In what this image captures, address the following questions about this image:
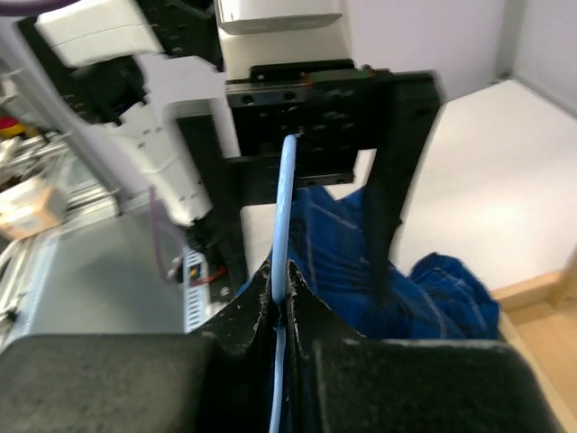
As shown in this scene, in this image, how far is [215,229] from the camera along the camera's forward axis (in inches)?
22.99

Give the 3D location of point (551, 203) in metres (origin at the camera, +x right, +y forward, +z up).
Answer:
(0.441, 0.585, 0.027)

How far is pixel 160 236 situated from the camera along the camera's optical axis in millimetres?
788

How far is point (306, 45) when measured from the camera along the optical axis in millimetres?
157

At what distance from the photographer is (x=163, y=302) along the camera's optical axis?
66.3 cm

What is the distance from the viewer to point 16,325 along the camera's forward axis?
28.54 inches

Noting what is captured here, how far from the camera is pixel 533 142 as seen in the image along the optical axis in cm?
68.3

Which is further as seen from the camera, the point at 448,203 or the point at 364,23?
the point at 364,23

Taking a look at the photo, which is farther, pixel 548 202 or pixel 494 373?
pixel 548 202

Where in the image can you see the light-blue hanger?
[287,198]

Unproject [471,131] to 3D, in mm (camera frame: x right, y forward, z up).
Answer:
(391, 750, 189)

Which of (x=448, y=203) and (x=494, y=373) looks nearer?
(x=494, y=373)

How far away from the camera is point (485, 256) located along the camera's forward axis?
0.556 m

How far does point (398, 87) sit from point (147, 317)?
2.059 ft

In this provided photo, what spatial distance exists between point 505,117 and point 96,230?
97.7cm

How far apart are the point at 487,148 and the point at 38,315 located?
0.982 m

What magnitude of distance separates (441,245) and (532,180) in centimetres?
21.7

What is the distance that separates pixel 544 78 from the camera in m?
0.770
